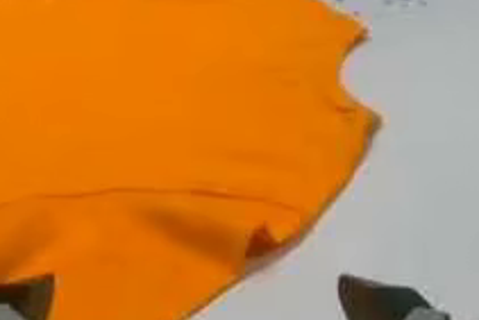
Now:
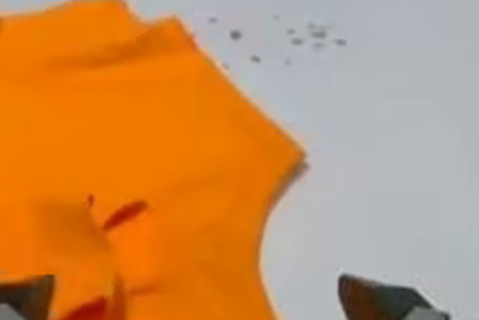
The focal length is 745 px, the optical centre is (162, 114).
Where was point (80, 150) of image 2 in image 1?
[233, 66]
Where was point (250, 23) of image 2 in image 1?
out of view
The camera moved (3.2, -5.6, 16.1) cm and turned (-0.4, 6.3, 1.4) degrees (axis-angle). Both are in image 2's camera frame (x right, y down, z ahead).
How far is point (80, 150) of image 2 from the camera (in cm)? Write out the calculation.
Same point in image 1: (233, 66)
Lens distortion: small
With the camera's turn undone = (233, 66) rotated by (0.4, -6.3, -1.4) degrees = (150, 60)
Disparity in y = 60 - 150 = -90 px
Pixels from centre = 60 - 114 = -54 px
Depth = (focal length * move down - pixels from centre * move ahead) / disparity = (745 * (-5.6) - (-54) * 16.1) / (-90) = (-4172 - (-869.4)) / (-90) = -3302.6 / (-90) = 36.7 cm
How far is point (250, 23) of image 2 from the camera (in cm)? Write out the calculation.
Same point in image 1: out of view, so can't triangulate
Depth by eye ≈ 52.5 cm
